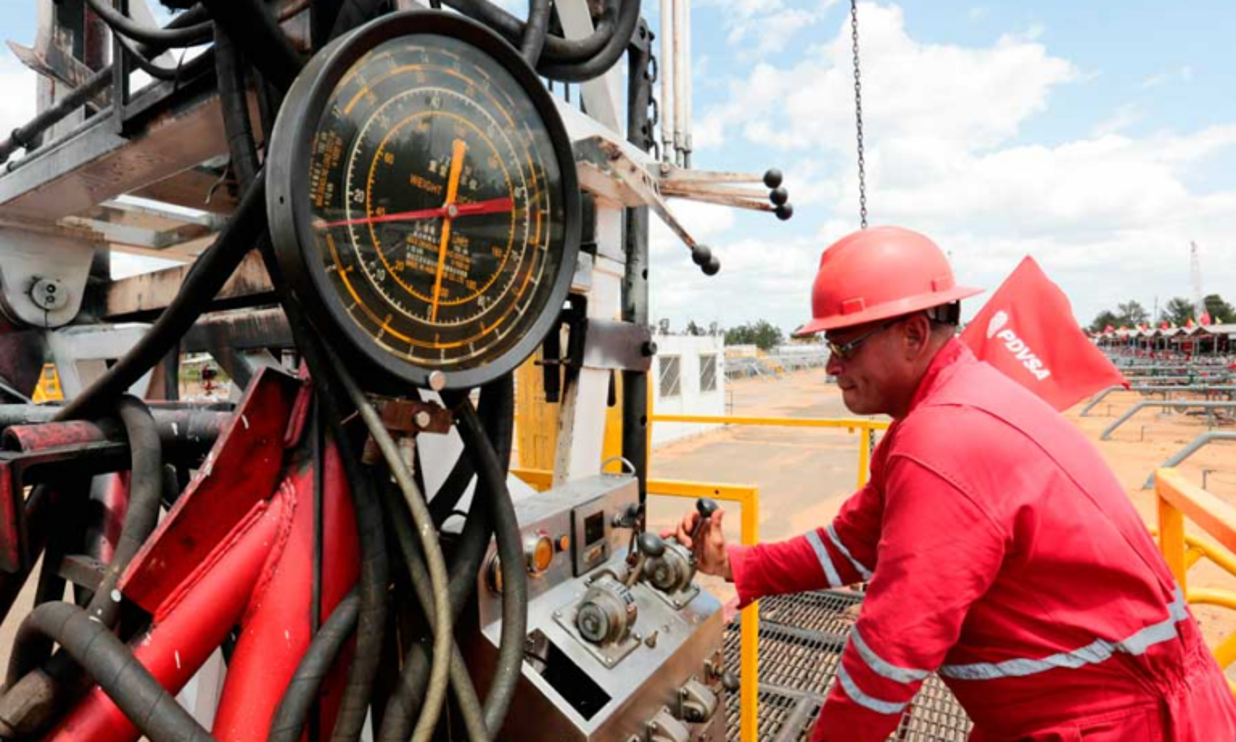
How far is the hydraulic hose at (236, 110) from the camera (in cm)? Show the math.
Edge pixels: (220, 28), (245, 191)
Actual size ≈ 25.2 cm
Size in the image = √((245 − 220)² + (191 − 28)²) = 165 px
Focal length ≈ 670 px
Distance from the camera = focal length × actual size ÷ size in the image = 670 × 25.2 ÷ 165 = 102.3 cm
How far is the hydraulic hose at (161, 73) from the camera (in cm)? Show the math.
Edge pixels: (113, 37), (210, 59)
Actual size ≈ 19.6 cm
Size in the image = √((210 − 113)² + (59 − 37)²) = 99 px
Distance from the camera = focal length × actual size ÷ size in the image = 670 × 19.6 ÷ 99 = 132.6 cm
